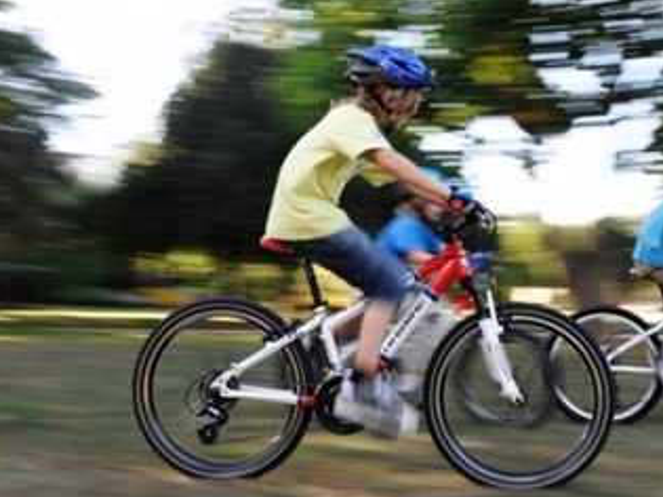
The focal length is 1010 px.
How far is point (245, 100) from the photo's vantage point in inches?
337

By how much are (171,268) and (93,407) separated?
11.9 ft

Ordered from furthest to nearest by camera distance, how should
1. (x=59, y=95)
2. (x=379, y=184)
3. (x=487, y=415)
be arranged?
(x=59, y=95), (x=379, y=184), (x=487, y=415)

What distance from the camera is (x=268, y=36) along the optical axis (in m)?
7.71

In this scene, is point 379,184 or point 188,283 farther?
point 188,283

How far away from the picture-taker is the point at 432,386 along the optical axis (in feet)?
12.9

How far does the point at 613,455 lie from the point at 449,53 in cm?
341

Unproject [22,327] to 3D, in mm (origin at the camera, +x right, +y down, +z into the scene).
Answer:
(-2633, 674, 8756)

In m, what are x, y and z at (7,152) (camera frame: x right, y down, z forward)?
(-2.87, -0.85, 9.13)

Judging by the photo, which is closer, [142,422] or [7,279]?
[142,422]

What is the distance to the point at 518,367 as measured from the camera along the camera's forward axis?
3.95 m

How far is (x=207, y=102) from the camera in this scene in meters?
8.83

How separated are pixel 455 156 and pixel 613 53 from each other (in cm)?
133

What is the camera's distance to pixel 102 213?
31.3 ft

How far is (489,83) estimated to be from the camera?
7142 mm

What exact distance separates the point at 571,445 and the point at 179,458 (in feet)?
5.28

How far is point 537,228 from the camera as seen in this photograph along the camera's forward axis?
759cm

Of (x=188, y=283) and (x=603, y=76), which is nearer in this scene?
(x=603, y=76)

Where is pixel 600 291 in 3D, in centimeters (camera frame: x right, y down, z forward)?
(203, 32, 747)

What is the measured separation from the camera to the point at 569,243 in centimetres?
767

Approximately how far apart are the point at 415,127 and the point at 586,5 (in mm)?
1442

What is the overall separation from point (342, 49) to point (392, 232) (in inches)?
87.5

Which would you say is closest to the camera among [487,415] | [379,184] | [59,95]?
[487,415]
